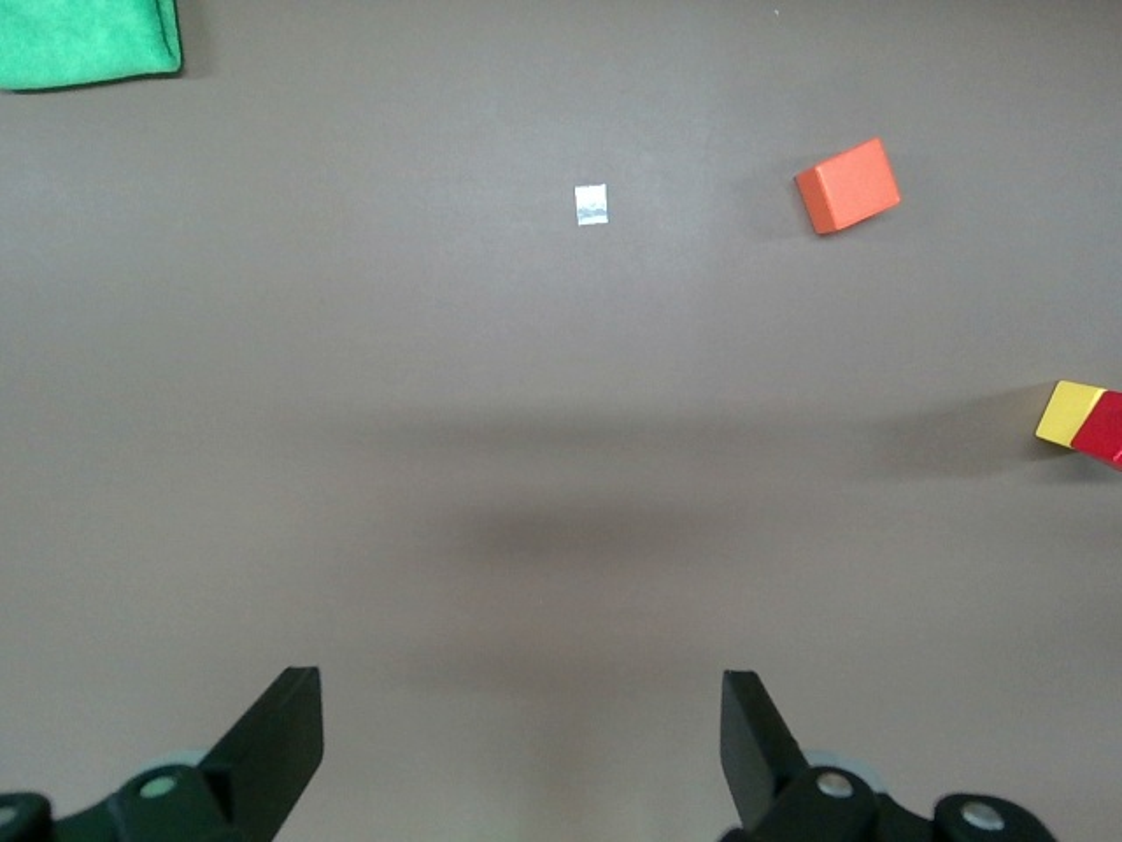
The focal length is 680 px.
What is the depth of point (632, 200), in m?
0.54
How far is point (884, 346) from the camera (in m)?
0.56
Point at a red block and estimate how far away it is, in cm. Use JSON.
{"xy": [1096, 439], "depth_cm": 49.6}
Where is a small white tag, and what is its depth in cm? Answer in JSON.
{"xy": [589, 197], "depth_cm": 53.9}
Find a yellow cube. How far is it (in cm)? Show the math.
Location: (1073, 402)
Opposite edges: (1053, 442), (1082, 384)
Size in pixels = √((1082 − 1053)² + (442 − 384)²) = 65 px
Real size ≈ 5.0 cm
Depth = focal length × real size ÷ size in pixels = 680 × 5.0 ÷ 65 = 52.3 cm
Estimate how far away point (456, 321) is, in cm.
56.3
